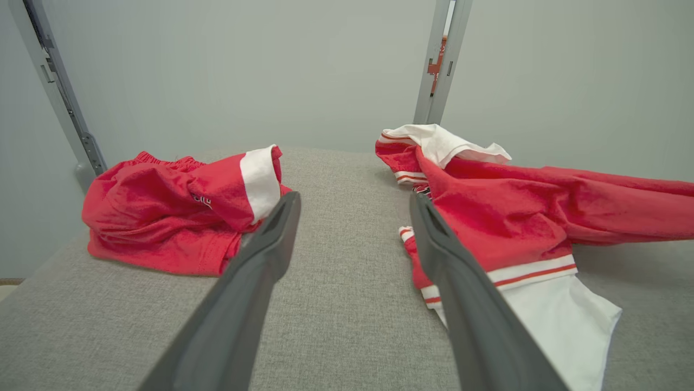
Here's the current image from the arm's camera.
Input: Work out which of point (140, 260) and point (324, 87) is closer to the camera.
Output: point (140, 260)
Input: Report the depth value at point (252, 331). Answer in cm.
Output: 6.7 cm
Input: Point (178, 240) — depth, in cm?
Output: 23.8 cm
